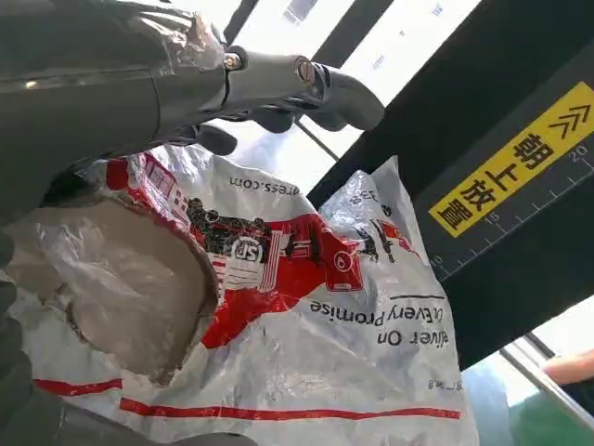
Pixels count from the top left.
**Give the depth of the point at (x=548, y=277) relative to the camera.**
Approx. 20.4 cm

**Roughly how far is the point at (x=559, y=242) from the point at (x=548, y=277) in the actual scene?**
Approx. 2.0 cm

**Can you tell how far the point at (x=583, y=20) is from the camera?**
Approx. 16.7 cm

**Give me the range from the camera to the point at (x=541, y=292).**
Approx. 20.8 cm

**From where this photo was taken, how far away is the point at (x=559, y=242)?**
Approx. 19.7 cm

